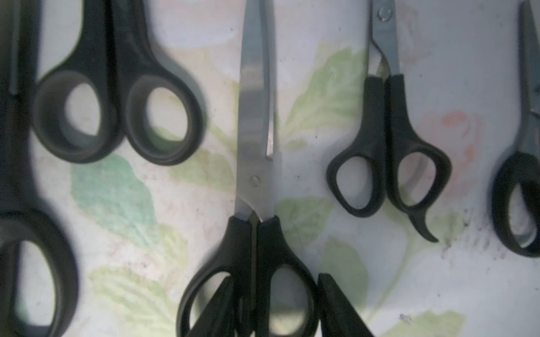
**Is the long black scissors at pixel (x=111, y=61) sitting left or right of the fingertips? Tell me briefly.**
Left for the long black scissors at pixel (x=111, y=61).

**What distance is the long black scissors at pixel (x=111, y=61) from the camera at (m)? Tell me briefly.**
Roughly 0.08 m.

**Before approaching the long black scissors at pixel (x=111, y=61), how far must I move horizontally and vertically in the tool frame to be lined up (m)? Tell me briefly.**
Go 0.07 m left and 0.09 m up.

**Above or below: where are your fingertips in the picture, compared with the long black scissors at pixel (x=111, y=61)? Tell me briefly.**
The fingertips appear below the long black scissors at pixel (x=111, y=61) in the picture.

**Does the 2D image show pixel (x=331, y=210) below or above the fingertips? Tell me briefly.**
In the 2D image, pixel (x=331, y=210) is above the fingertips.

